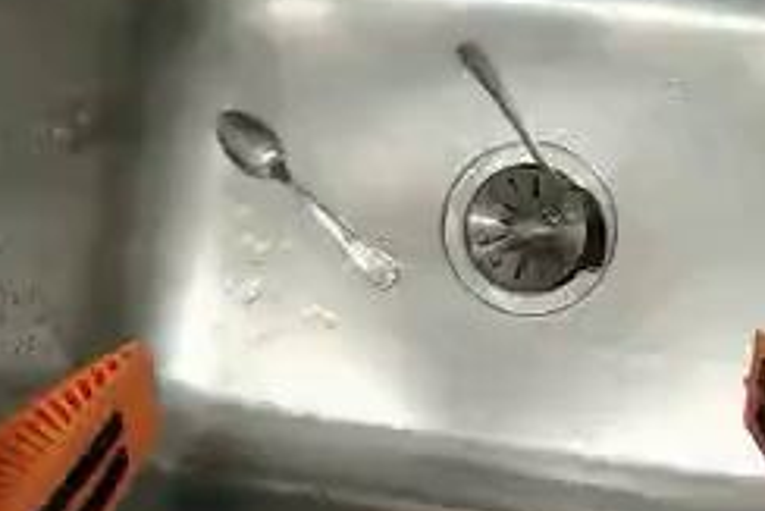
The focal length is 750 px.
Is the drain too wide to fit between gripper fingers opened all the way to 0.2 m? Yes or no?
Answer:
no
Tell me: right or left, which way does the drain have to move to be centred across the width of the photo?
Answer:
left
